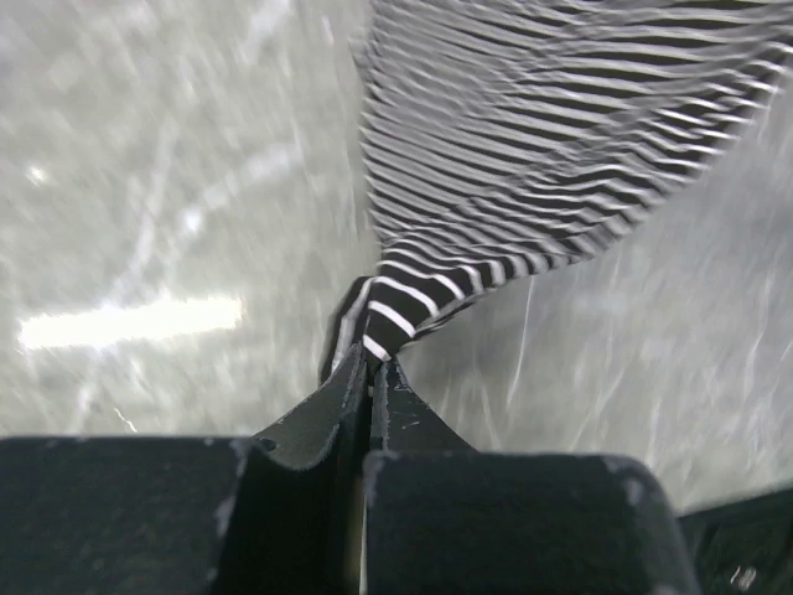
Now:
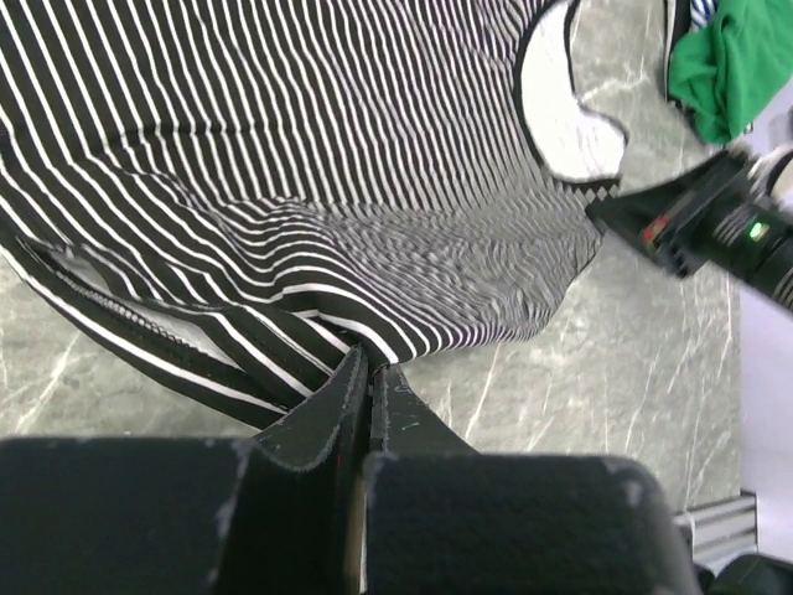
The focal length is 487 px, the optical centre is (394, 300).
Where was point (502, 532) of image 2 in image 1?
on the gripper
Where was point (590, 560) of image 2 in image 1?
on the gripper
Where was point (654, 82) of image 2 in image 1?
out of view
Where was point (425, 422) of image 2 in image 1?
on the gripper
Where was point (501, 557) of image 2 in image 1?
on the gripper
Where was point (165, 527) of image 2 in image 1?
on the gripper
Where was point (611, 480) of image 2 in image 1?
on the gripper
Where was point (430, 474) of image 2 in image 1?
on the gripper
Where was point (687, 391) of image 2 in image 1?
out of view
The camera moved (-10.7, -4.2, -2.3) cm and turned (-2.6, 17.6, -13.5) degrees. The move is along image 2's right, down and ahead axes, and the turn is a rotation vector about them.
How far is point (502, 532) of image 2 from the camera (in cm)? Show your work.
In image 1: it moves with the camera, so can't triangulate
Estimated depth ~ 3.0 cm
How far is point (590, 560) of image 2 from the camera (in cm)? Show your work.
In image 1: it moves with the camera, so can't triangulate
Estimated depth ~ 2.9 cm
